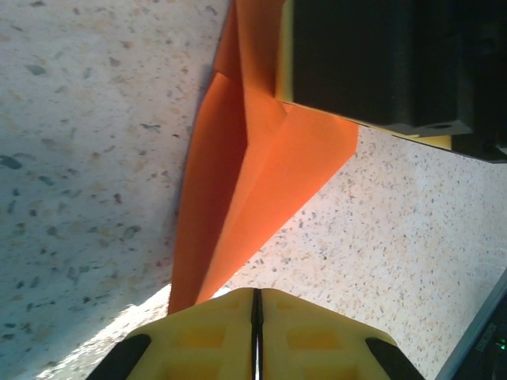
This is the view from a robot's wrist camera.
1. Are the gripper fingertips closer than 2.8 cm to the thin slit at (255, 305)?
Yep.
